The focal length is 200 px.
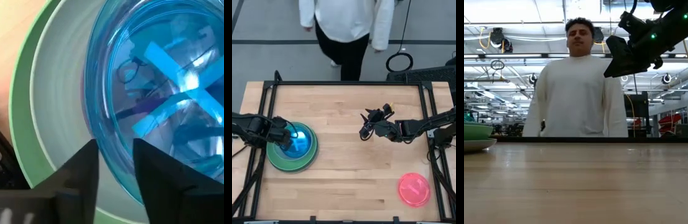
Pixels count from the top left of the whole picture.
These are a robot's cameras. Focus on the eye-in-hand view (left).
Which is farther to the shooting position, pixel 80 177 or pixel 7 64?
pixel 7 64

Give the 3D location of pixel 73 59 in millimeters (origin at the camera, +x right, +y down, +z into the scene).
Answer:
(-31, -41, 156)

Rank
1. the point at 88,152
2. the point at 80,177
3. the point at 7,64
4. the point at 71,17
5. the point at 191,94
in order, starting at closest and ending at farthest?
the point at 80,177 → the point at 88,152 → the point at 71,17 → the point at 191,94 → the point at 7,64

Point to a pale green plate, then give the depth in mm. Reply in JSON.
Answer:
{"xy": [57, 105], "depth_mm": 168}

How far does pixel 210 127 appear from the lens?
0.551 feet

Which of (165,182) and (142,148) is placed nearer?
(165,182)

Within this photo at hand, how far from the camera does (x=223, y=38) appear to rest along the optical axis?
0.532ft

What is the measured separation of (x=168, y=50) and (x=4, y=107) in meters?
0.161

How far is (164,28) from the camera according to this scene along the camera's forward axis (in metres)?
0.159

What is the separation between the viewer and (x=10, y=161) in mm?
182

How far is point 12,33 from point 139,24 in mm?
118

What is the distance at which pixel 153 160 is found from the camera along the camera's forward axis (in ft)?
0.255

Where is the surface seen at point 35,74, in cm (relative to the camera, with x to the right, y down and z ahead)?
(-5.9, -2.9, 15.3)

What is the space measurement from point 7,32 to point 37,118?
0.296 ft

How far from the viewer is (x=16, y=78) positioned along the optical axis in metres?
0.151

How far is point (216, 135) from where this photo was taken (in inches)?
6.62

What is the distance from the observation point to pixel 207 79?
16.6cm

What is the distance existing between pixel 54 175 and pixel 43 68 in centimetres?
11.2
